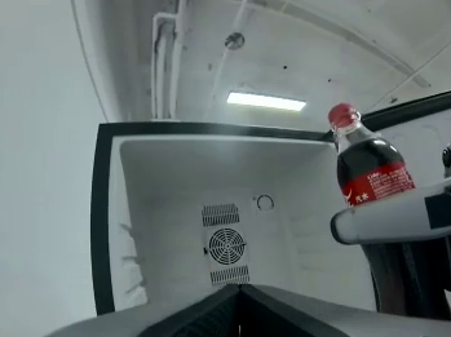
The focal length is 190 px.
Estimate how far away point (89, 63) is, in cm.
87.1
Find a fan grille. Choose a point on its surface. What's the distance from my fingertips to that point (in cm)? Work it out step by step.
Where the fingertips would meet: pixel (250, 281), depth ≈ 11.0 cm
Fan grille: pixel (226, 247), depth ≈ 43.1 cm
Forward = object depth − fingertip depth = 43.1 − 11.0 = 32.1 cm
Right of the fingertips ≈ -3.2 cm
Down from the fingertips ≈ 7.3 cm
Total distance = √(forward² + right² + down²) = √(32.1² + (-3.2)² + 7.3²) = 33.1 cm
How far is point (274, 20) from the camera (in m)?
2.023
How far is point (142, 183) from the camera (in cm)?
33.6
